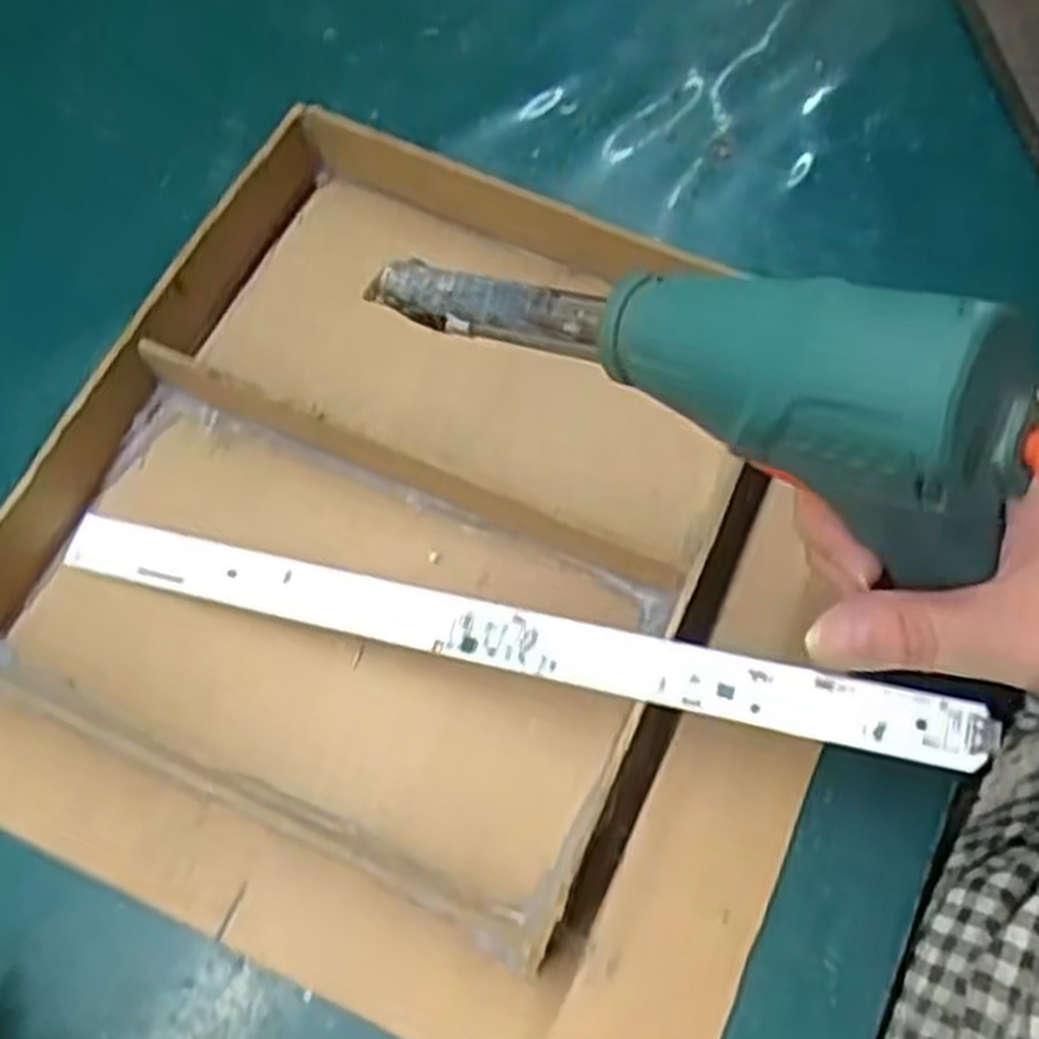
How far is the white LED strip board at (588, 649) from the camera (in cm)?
31.6
